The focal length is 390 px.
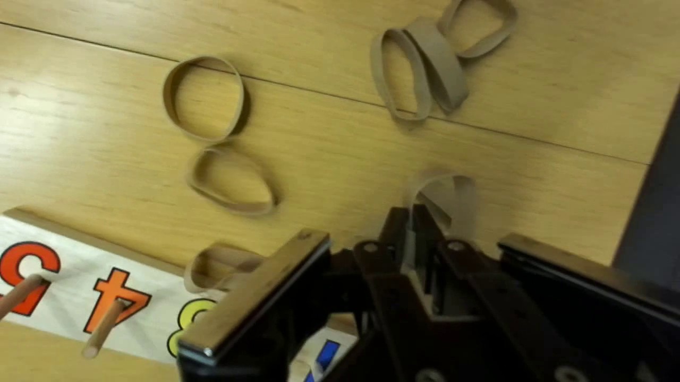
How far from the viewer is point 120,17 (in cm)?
18.5

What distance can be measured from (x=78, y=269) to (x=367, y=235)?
0.516 ft

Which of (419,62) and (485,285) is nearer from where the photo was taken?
(485,285)

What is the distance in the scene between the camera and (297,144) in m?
0.22

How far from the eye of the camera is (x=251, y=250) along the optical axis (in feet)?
0.75

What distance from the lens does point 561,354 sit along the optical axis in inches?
2.88

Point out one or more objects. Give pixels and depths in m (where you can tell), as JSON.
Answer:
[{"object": "rubber band", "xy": [464, 203]}, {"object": "wooden number board", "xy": [71, 281], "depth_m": 0.199}, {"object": "grained tabletop", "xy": [329, 138], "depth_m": 0.223}]

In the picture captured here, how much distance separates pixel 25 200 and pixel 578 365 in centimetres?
23.8

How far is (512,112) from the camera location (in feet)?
0.81

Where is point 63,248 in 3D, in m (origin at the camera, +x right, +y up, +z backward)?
(-0.138, -0.029, -0.195)

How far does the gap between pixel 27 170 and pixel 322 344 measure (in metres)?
0.18

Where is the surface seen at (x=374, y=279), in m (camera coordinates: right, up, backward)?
(0.009, -0.023, -0.103)

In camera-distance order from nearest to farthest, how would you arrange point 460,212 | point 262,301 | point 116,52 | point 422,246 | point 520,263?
point 262,301
point 520,263
point 422,246
point 116,52
point 460,212

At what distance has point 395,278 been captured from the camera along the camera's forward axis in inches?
4.06

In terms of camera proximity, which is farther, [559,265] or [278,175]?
[278,175]

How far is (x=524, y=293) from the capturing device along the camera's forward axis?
3.71 inches

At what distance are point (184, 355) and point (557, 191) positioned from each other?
263mm

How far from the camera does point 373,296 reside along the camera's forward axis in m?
0.10
